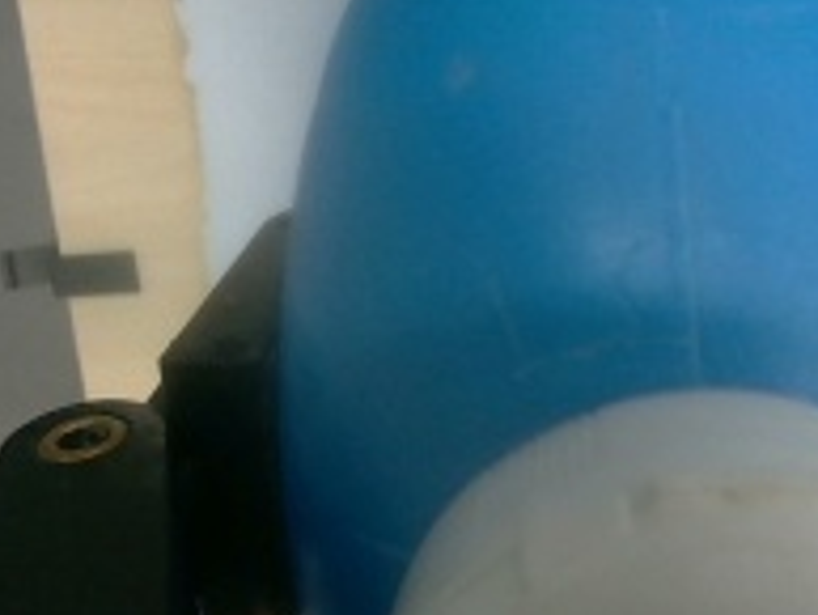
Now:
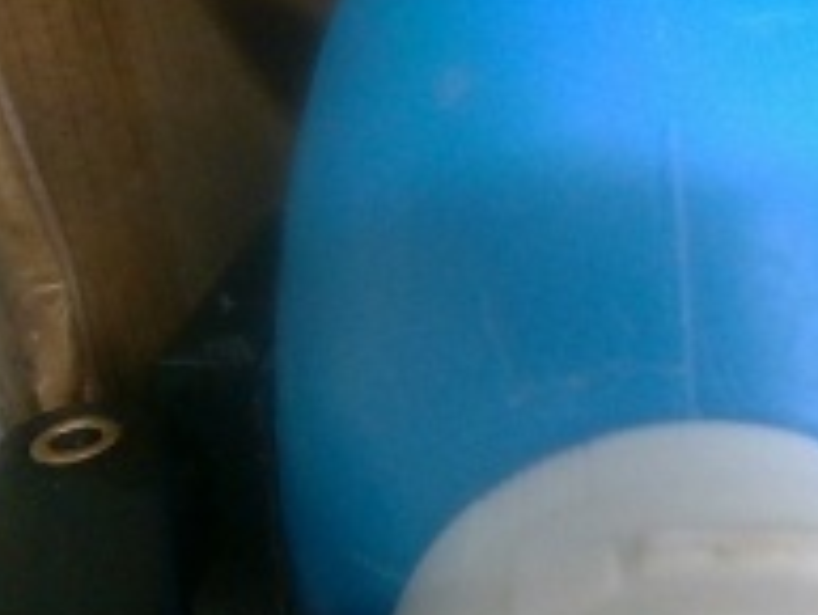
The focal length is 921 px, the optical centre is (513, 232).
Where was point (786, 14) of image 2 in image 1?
moved
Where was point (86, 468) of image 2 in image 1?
on the gripper
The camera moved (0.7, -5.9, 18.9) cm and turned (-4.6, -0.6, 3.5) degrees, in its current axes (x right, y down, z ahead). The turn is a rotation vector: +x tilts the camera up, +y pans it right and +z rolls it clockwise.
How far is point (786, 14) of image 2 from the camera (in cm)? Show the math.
In image 1: it moved, so can't triangulate
Depth by eye ≈ 6.7 cm
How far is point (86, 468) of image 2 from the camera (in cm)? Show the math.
In image 1: it moves with the camera, so can't triangulate
Depth by eye ≈ 6.9 cm
